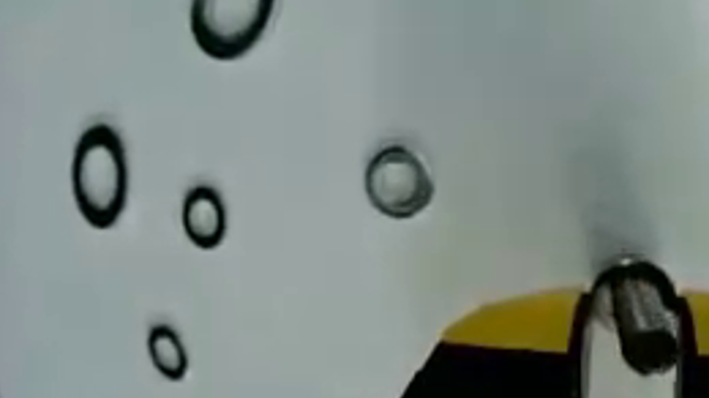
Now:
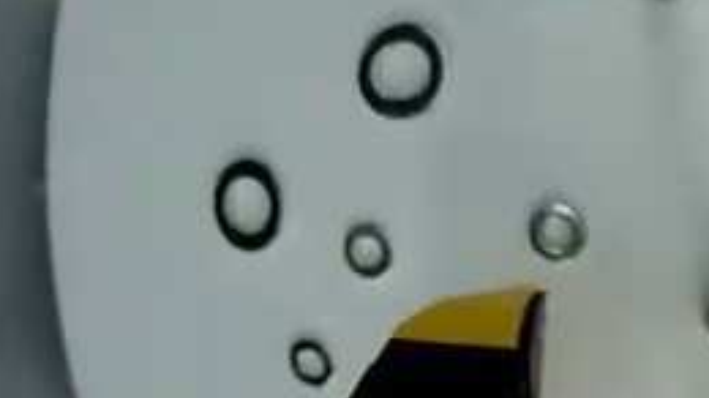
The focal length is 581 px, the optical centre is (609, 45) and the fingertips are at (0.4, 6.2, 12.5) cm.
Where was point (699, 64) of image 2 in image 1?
out of view
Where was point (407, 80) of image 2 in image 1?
[239, 13]
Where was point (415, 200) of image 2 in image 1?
[251, 152]
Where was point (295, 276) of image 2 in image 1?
[145, 254]
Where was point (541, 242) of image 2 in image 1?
[379, 194]
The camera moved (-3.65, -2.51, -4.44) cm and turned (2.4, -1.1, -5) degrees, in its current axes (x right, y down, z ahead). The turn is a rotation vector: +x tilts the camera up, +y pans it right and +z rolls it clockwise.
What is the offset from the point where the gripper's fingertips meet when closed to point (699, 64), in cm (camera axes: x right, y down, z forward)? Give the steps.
Match in image 1: out of view, so can't triangulate
Estimated depth ≈ 20.3 cm
Right of the camera = (x - centre x) × depth / focal length = (699 - 609) × 20.3 / 581 = 3.1 cm
Down from the camera = (y - centre y) × depth / focal length = (64 - 45) × 20.3 / 581 = 0.7 cm
Offset = (right, down, depth) - fingertips = (3.1, 0.7, 20.3) - (0.4, 6.2, 12.5) = (2.7, -5.5, 7.8) cm
Between the fingers? no
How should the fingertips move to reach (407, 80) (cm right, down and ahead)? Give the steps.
Match in image 1: (239, 13)
Lens distortion: too large to triangulate
Estimated depth ≈ 19.8 cm
Right of the camera ≈ -7.2 cm
Down from the camera ≈ 1.3 cm
Offset = (right, down, depth) - fingertips = (-7.2, 1.3, 19.8) - (0.4, 6.2, 12.5) = (-7.6, -4.9, 7.3) cm
Between the fingers? no
